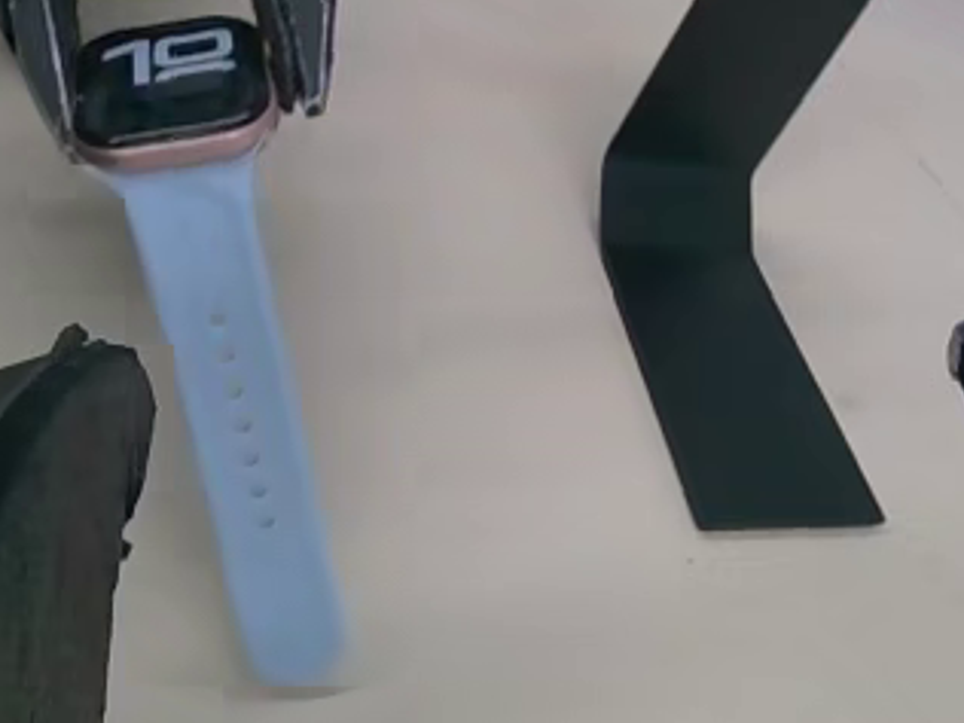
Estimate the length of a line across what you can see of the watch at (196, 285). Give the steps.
Physical size ≈ 11.3 cm
Endpoints: (163, 27), (243, 641)
Size in the image = sqrt((243 - 163)^2 + (641 - 27)^2) = 619 px
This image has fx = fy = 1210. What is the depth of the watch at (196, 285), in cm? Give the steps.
Depth = focal length * physical size / size in the image = 1210 * 11.3 / 619 = 22.1 cm
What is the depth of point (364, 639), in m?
0.239
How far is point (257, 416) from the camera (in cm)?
21.0
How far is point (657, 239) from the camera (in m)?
0.355
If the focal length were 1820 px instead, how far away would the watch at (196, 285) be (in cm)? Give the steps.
Depth = focal length * physical size / size in the image = 1820 * 11.3 / 619 = 33.2 cm
